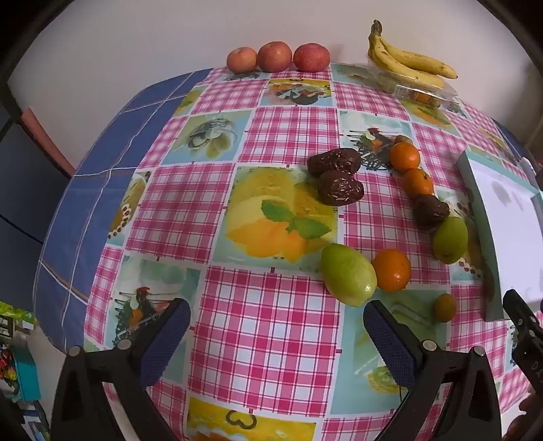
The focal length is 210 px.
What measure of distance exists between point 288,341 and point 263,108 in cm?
31.4

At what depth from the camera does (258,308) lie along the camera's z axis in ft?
0.56

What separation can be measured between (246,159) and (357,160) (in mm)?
130

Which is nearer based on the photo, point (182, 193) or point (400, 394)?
point (400, 394)

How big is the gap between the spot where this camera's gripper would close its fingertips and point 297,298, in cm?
4.8

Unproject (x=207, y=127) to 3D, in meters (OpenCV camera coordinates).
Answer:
(-0.105, -0.173, 0.279)

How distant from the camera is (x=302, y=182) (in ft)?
0.71

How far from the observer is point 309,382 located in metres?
0.14

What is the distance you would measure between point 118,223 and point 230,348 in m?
0.22

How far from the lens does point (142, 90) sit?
1.439 ft

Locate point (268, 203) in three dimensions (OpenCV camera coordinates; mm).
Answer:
(-7, -36, 211)

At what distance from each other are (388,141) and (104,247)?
417mm

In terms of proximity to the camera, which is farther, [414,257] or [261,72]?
[261,72]

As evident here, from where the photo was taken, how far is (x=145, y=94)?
1.367 feet

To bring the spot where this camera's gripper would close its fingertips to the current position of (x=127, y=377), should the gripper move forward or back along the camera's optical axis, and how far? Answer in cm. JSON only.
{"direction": "back", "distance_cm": 8.7}

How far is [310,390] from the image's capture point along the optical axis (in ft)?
0.45

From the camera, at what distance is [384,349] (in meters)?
0.07

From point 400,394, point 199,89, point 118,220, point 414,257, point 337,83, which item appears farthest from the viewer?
point 199,89

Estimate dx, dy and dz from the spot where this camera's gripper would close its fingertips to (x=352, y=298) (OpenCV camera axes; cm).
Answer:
(5.8, 1.0, 1.1)

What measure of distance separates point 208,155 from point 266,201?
11.4 cm

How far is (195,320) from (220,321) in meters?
0.02

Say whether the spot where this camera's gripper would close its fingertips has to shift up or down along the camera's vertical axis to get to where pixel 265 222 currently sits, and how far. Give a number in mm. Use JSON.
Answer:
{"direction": "up", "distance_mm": 50}

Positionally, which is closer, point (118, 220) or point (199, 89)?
point (118, 220)

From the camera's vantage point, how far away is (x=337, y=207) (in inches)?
7.97

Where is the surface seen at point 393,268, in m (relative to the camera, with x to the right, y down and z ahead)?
(0.094, 0.023, 0.144)

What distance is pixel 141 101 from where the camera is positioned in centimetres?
39.4

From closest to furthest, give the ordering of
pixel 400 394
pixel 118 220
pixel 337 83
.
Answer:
pixel 400 394
pixel 118 220
pixel 337 83
